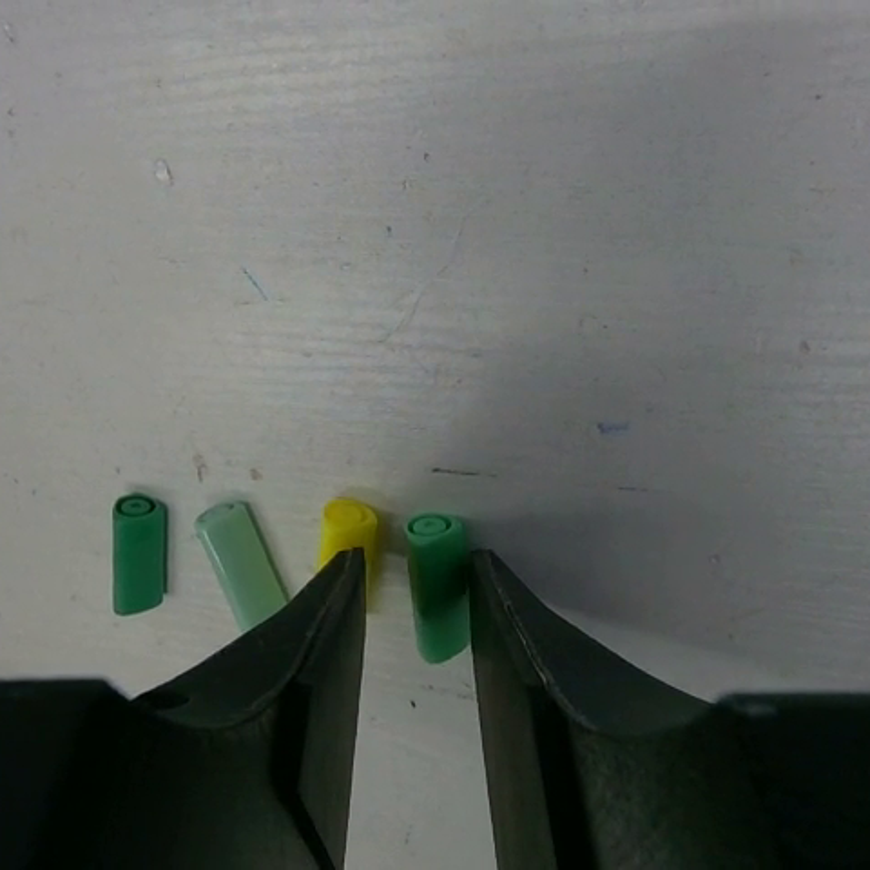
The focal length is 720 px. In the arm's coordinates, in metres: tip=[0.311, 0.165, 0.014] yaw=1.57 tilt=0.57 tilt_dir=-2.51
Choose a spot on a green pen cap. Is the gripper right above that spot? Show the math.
Green pen cap: pixel (229, 533)
Where the gripper would land: (415, 532)
Gap right in the image ≈ -0.045 m
Gap up in the image ≈ -0.009 m
Image right, in the arm's axes = (cos(yaw), sin(yaw)) = (cos(1.57), sin(1.57)) = (0.001, 1.000)
Image up, in the arm's axes = (-sin(yaw), cos(yaw)) = (-1.000, 0.001)
Move = gap right × image right + gap up × image up = -0.045 × (0.001, 1.000) + (-0.009) × (-1.000, 0.001) = (0.009, -0.045) m
Target = tip + move = (0.311, 0.165) + (0.009, -0.045) = (0.320, 0.120) m
Length of the move = √(0.009² + (-0.045)²) = 0.046 m
Lined up (within 0.02 m)? 0.046 ≥ 0.02, so no
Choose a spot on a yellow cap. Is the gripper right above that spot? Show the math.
Yellow cap: pixel (348, 521)
Where the gripper would land: (415, 532)
Gap right in the image ≈ -0.014 m
Gap up in the image ≈ 0.001 m
Image right, in the arm's axes = (cos(yaw), sin(yaw)) = (cos(1.57), sin(1.57)) = (0.001, 1.000)
Image up, in the arm's axes = (-sin(yaw), cos(yaw)) = (-1.000, 0.001)
Move = gap right × image right + gap up × image up = -0.014 × (0.001, 1.000) + 0.001 × (-1.000, 0.001) = (-0.001, -0.014) m
Target = tip + move = (0.311, 0.165) + (-0.001, -0.014) = (0.310, 0.151) m
Length of the move = √((-0.001)² + (-0.014)²) = 0.014 m
Lined up (within 0.02 m)? 0.014 < 0.02, so yes
